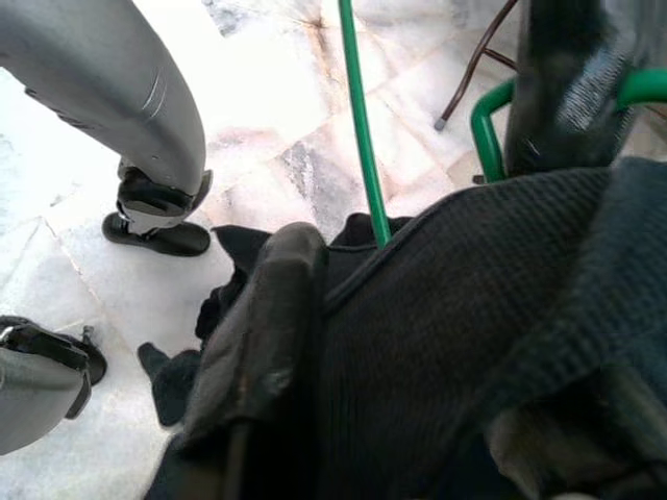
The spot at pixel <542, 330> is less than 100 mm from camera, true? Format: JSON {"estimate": true}
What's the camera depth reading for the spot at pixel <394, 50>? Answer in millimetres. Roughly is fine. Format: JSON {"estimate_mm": 1056}
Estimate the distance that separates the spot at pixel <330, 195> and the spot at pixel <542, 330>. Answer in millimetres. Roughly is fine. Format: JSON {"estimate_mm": 867}
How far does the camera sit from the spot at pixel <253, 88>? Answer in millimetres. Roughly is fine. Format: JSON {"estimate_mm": 916}
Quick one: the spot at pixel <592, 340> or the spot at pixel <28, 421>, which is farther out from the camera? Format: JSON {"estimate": "spot at pixel <28, 421>"}
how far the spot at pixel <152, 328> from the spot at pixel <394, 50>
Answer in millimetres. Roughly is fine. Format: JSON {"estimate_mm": 851}
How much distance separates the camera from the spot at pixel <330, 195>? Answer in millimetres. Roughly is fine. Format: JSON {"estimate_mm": 923}
